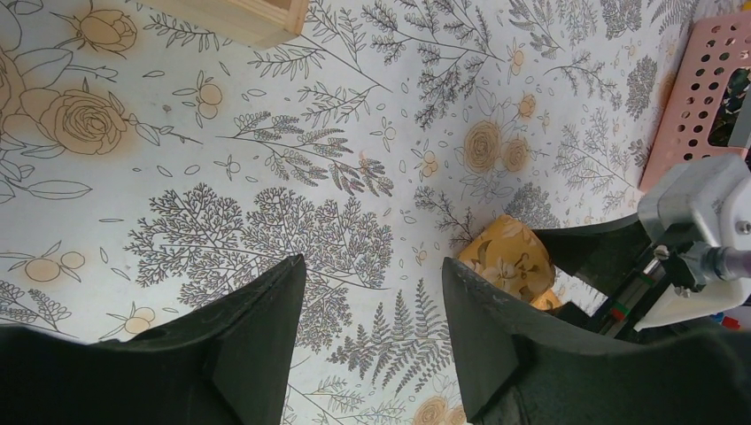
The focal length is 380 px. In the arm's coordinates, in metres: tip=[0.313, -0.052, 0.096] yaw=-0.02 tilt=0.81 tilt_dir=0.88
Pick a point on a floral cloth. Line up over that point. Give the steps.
Floral cloth: at (207, 157)
Where the gripper would land: (291, 214)
Gap right in the image ≈ -0.042 m
Gap up in the image ≈ 0.035 m
Image right, in the arm's axes = (cos(yaw), sin(yaw)) = (cos(-0.02), sin(-0.02)) = (1.000, -0.020)
Image up, in the arm's axes = (-sin(yaw), cos(yaw)) = (0.020, 1.000)
Move = gap right × image right + gap up × image up = -0.042 × (1.000, -0.020) + 0.035 × (0.020, 1.000) = (-0.041, 0.036) m
Target = tip + move = (0.313, -0.052) + (-0.041, 0.036) = (0.272, -0.016) m
Length of the move = √((-0.041)² + 0.036²) = 0.055 m
Lined up to begin with (within 0.02 m)? 0.055 ≥ 0.02, so no
